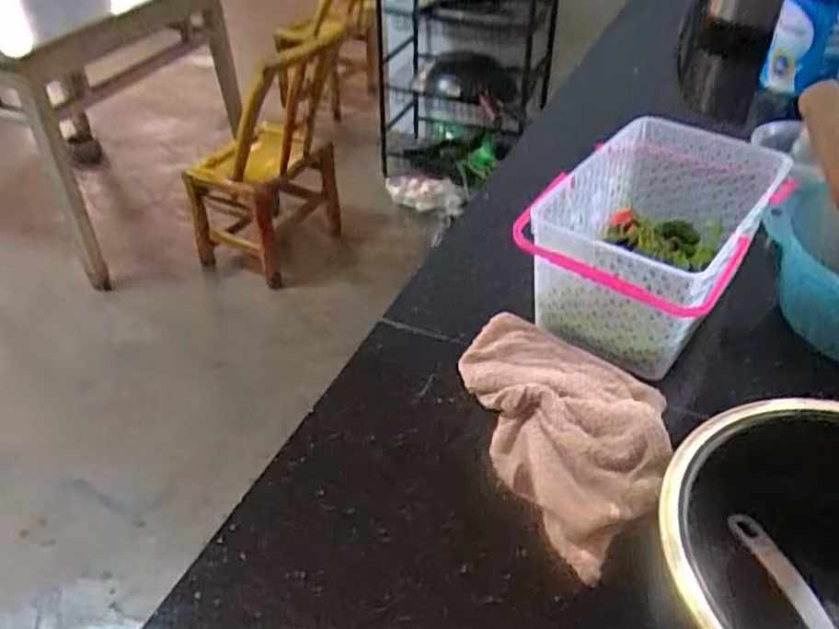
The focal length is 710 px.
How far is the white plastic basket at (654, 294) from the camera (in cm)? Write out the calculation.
Opposite edges: (690, 125), (574, 343)
Actual span ≈ 25.1 cm
Apparent span = sqrt((690 - 574)^2 + (343 - 125)^2) = 247 px
Depth = focal length * actual span / apparent span = 710 * 25.1 / 247 = 72.1 cm
